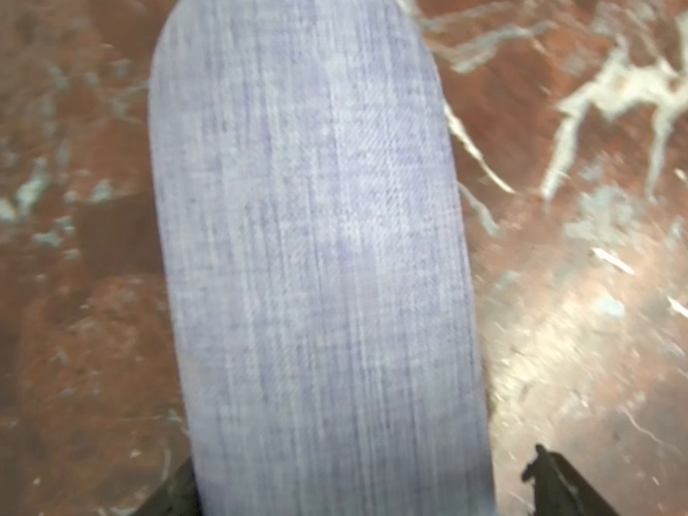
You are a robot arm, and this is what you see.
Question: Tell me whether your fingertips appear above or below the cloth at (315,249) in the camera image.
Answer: Below

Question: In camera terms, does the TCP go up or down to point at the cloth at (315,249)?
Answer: Up

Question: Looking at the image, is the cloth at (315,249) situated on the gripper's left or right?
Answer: Left

